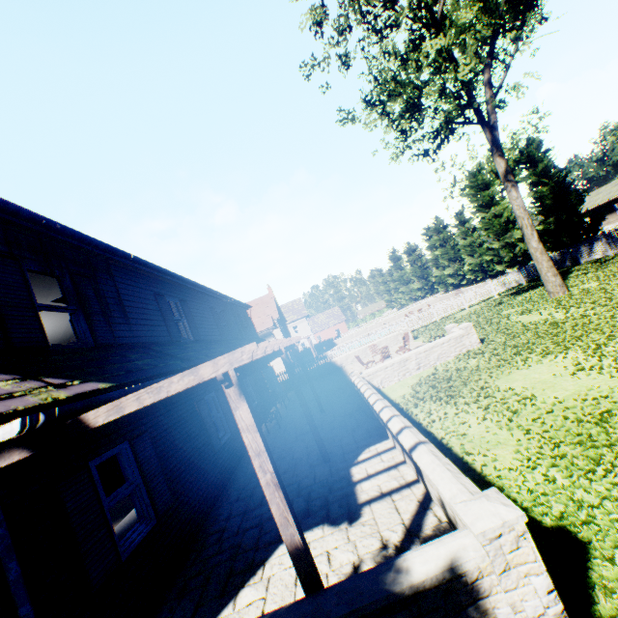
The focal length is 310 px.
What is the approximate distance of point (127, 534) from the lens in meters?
5.88

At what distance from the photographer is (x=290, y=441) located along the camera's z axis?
34.5ft

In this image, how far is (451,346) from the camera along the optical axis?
41.4 feet

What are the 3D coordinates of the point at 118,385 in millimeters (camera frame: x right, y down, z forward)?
(-2698, 1086, 4371)

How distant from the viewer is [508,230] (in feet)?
113

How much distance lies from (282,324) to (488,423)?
3948cm

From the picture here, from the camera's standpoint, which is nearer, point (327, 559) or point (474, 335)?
point (327, 559)

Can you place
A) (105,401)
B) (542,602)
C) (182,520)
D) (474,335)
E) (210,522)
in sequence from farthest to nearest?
(474,335), (210,522), (182,520), (105,401), (542,602)

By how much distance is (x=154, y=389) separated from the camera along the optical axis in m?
3.16

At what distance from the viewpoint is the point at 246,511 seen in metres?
6.89

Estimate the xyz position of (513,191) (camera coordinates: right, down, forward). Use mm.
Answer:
(10549, -6060, 15961)

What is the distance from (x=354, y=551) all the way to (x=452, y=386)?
21.0ft

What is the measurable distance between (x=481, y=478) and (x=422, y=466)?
1.96 meters

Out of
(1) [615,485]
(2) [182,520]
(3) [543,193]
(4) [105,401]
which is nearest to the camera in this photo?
(4) [105,401]

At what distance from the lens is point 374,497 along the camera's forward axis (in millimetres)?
5406

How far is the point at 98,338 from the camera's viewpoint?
6.25 m

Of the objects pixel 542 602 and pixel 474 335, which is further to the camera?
pixel 474 335

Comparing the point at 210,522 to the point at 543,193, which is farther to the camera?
the point at 543,193

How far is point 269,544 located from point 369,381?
796 cm

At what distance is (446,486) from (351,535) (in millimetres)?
2026

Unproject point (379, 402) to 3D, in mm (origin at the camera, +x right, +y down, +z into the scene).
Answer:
(1768, 2322, 7699)

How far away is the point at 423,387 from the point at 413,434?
5561mm

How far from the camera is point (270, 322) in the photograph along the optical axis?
3259 cm
